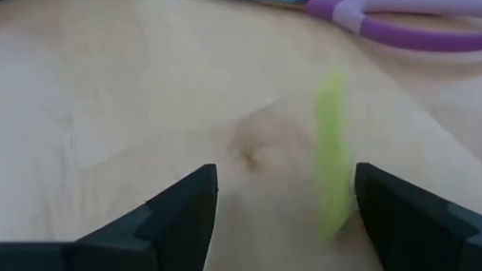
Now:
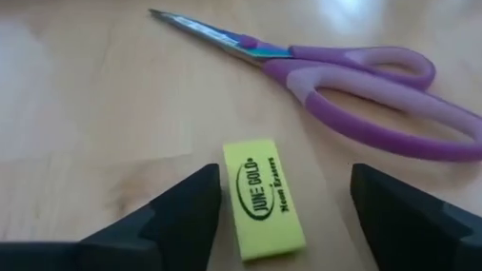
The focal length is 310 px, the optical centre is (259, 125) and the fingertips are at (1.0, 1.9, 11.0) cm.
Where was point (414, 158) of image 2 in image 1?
[466, 52]
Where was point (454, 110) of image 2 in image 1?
out of view
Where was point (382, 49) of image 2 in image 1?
out of view
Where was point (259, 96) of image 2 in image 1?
[310, 35]
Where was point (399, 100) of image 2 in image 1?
[438, 6]
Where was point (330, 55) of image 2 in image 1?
out of view
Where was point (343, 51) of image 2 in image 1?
out of view
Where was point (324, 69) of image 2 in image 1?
out of view
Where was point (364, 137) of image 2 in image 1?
[424, 46]
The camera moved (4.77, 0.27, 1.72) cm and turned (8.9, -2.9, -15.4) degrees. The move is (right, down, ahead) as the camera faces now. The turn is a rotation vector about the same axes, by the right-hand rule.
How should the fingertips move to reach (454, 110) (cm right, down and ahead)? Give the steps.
Same point in image 1: out of view, so can't triangulate
Depth ~ 12.4 cm
Right of the camera = (x - centre x) * depth / focal length = (454 - 259) * 12.4 / 310 = 7.8 cm
Down from the camera = (y - centre y) * depth / focal length = (110 - 125) * 12.4 / 310 = -0.6 cm
Offset = (right, down, depth) - fingertips = (7.8, -0.6, 12.4) - (1.0, 1.9, 11.0) = (6.8, -2.5, 1.4) cm
Between the fingers? no
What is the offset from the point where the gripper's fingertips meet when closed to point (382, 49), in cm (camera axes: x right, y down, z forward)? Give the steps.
Same point in image 1: out of view, so can't triangulate
Depth ~ 16.4 cm
Right of the camera = (x - centre x) * depth / focal length = (382 - 259) * 16.4 / 310 = 6.5 cm
Down from the camera = (y - centre y) * depth / focal length = (49 - 125) * 16.4 / 310 = -4.0 cm
Offset = (right, down, depth) - fingertips = (6.5, -4.0, 16.4) - (1.0, 1.9, 11.0) = (5.5, -5.9, 5.4) cm
Between the fingers? no
